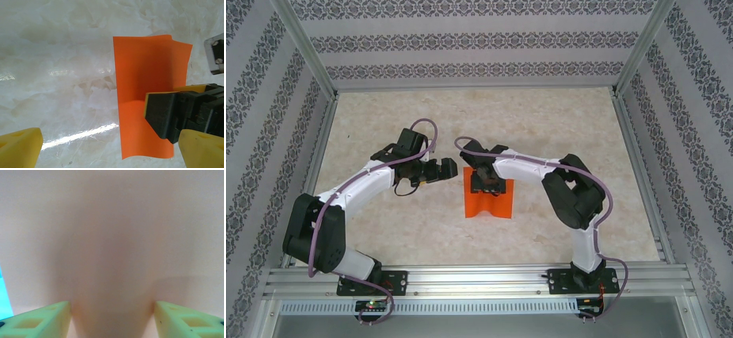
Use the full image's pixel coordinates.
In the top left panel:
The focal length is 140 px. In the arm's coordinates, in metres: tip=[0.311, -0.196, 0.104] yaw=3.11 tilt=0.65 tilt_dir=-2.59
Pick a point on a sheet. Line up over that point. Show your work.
Sheet: at (140, 70)
Going straight down, the gripper lands at: (71, 105)
Error right in the image ≈ 0.108 m
Error up in the image ≈ 0.044 m
Image right, in the arm's axes = (cos(yaw), sin(yaw)) = (cos(3.11), sin(3.11)) = (-1.000, 0.032)
Image up, in the arm's axes = (-sin(yaw), cos(yaw)) = (-0.032, -1.000)
Move = error right · image right + error up · image up = 0.108 · (-1.000, 0.032) + 0.044 · (-0.032, -1.000) = (-0.109, -0.041) m
Target = tip + move = (0.311, -0.196) + (-0.109, -0.041) = (0.202, -0.237) m
Length of the move = √((-0.109)² + (-0.041)²) = 0.116 m
Already lined up (within 0.02 m)? 0.116 ≥ 0.02, so no
